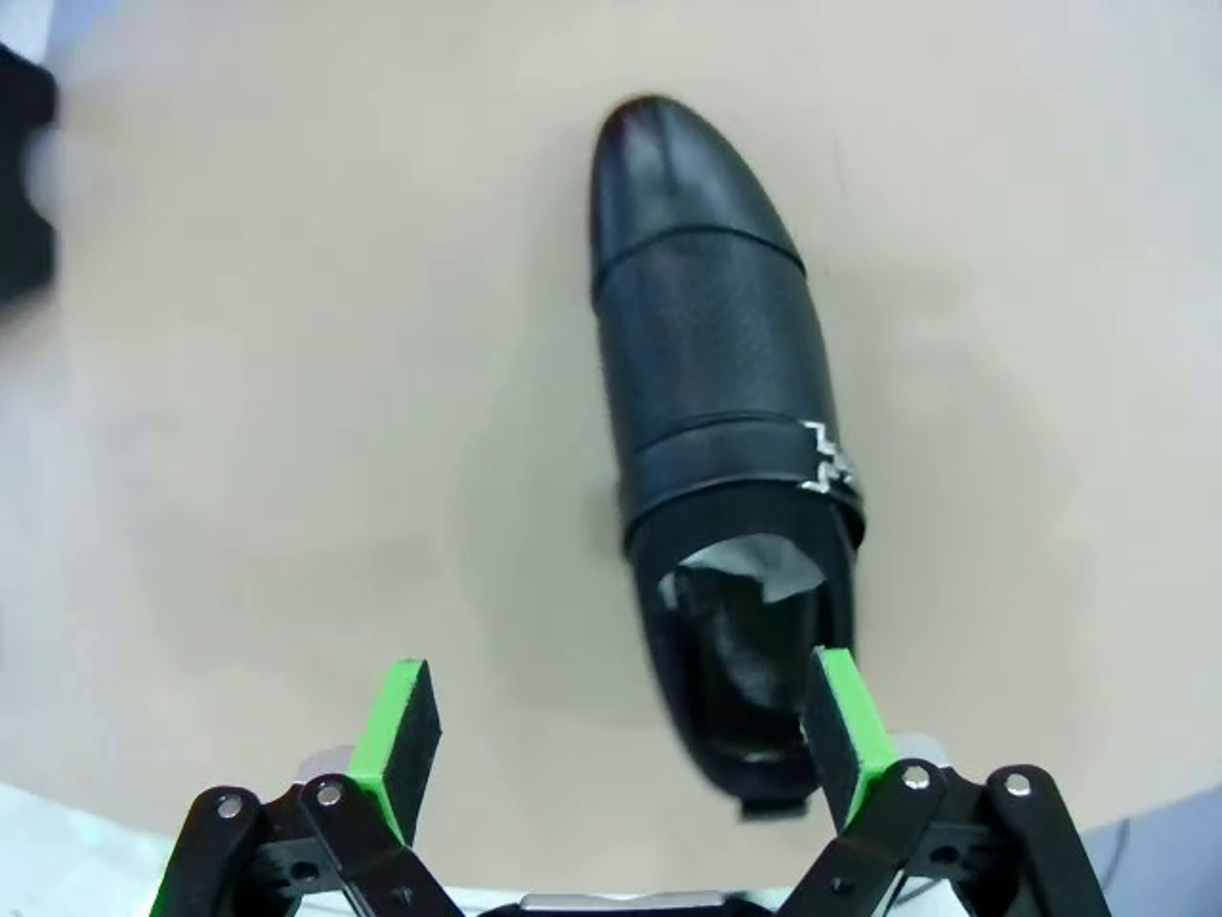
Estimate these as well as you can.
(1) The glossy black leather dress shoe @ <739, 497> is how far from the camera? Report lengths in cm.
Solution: 20.1 centimetres.
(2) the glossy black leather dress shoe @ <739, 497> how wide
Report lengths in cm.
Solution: 7.0 centimetres.
